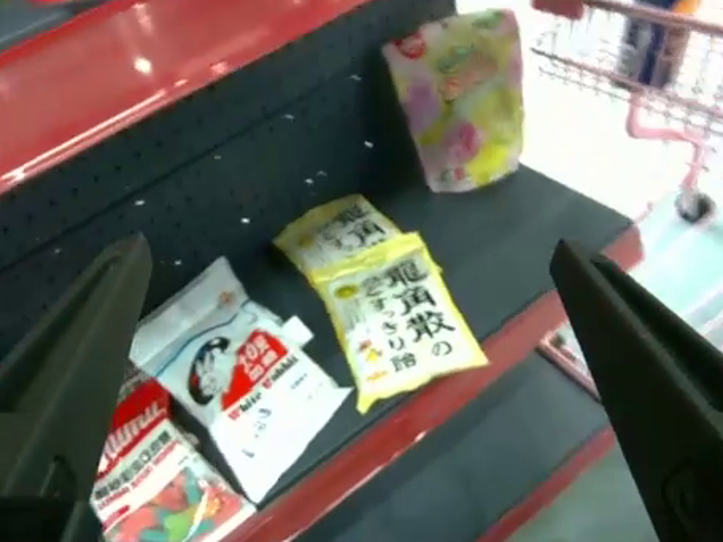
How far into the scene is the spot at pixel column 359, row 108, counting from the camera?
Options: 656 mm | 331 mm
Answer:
656 mm
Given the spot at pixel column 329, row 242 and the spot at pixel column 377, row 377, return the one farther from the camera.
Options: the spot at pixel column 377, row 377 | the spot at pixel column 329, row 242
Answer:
the spot at pixel column 329, row 242
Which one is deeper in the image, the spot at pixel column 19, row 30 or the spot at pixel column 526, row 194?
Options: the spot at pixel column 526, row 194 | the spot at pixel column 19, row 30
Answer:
the spot at pixel column 526, row 194
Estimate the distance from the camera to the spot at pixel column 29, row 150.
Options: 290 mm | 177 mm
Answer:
177 mm
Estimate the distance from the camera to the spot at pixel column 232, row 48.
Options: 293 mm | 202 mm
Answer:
202 mm
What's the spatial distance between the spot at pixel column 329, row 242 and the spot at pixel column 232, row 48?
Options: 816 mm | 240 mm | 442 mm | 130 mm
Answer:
442 mm
